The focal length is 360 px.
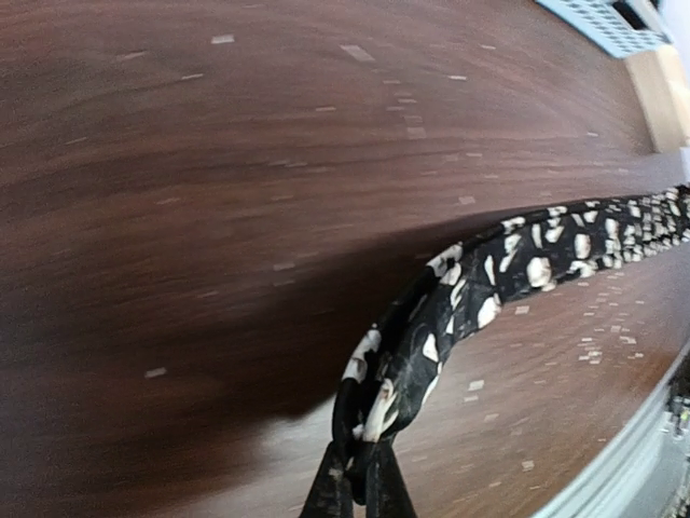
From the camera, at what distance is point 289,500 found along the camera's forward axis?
0.12 m

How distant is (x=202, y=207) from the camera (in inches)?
4.51

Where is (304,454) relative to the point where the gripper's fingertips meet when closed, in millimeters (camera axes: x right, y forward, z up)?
(-20, 33, -19)

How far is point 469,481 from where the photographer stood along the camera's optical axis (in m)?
0.17

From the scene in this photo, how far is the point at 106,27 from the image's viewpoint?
9.5cm

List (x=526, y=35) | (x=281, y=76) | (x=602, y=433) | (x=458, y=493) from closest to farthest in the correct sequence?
(x=281, y=76) < (x=458, y=493) < (x=526, y=35) < (x=602, y=433)

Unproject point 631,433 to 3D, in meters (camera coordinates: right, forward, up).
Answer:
(0.288, 0.276, -0.170)

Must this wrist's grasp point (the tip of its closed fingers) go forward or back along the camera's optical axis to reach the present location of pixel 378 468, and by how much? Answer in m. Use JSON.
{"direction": "back", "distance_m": 0.019}

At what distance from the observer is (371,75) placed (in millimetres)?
147

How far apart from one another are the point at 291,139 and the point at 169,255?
2.42 inches

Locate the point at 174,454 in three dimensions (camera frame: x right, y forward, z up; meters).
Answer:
(-0.063, 0.105, -0.065)

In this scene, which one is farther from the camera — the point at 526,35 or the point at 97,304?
the point at 526,35

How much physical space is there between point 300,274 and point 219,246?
0.03m

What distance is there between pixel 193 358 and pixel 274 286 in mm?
38

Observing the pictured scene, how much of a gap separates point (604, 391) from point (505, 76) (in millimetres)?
251

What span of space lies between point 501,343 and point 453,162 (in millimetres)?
96

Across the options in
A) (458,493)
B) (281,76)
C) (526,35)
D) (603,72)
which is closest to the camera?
(281,76)

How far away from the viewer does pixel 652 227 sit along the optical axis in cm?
28.2

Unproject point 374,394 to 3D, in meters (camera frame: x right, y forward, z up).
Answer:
(0.006, 0.102, -0.036)

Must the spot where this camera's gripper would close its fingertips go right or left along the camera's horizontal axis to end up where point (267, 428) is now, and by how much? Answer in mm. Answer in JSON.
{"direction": "left", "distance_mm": 33}

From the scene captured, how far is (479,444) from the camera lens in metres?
0.17

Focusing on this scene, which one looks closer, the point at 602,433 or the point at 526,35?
the point at 526,35

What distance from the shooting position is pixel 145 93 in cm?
10.4

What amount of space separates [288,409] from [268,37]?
0.15 metres

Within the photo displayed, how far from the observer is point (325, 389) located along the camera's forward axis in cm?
13.2

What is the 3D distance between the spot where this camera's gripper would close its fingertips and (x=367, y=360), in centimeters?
2.9

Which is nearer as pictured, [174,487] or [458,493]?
[174,487]
